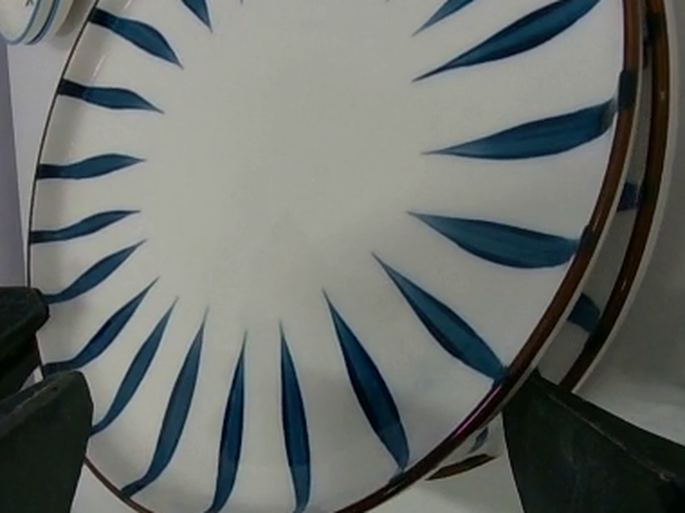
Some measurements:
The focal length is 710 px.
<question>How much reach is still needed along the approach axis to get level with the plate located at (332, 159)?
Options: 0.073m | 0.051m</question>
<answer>0.073m</answer>
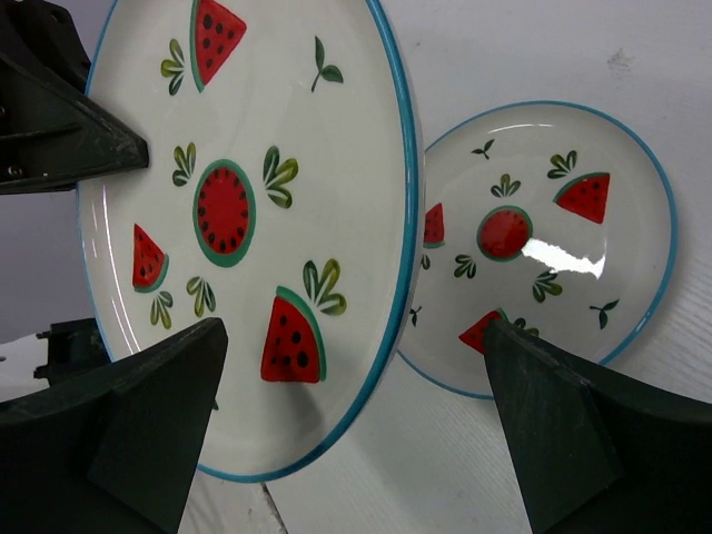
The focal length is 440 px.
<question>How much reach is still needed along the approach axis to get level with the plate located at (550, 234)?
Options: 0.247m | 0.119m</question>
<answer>0.119m</answer>
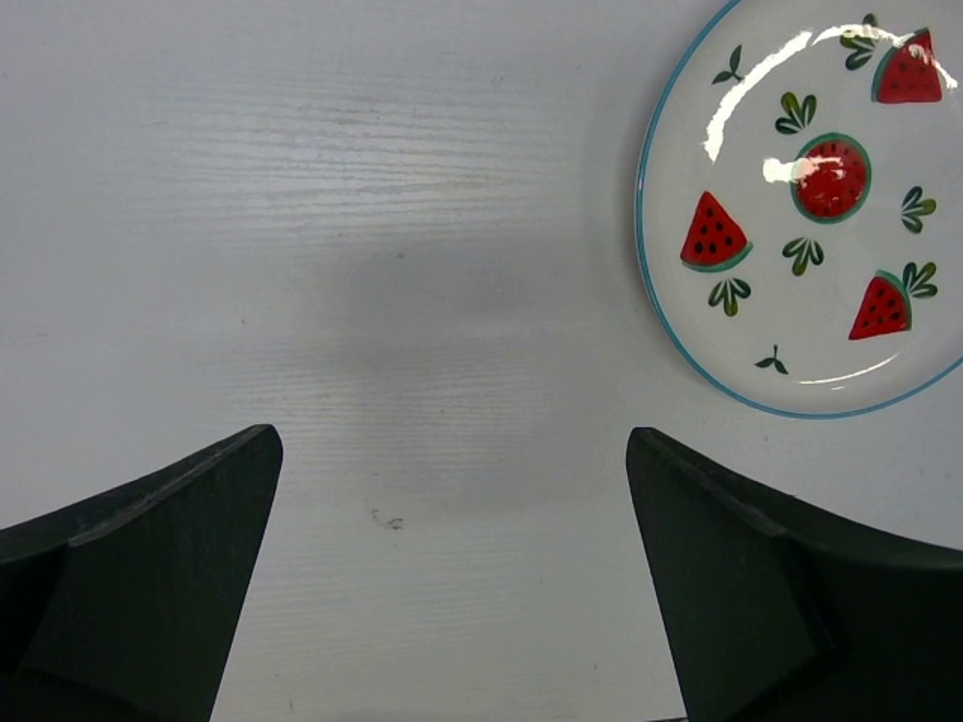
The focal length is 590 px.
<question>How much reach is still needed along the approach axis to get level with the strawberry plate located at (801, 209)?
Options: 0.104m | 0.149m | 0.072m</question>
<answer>0.149m</answer>
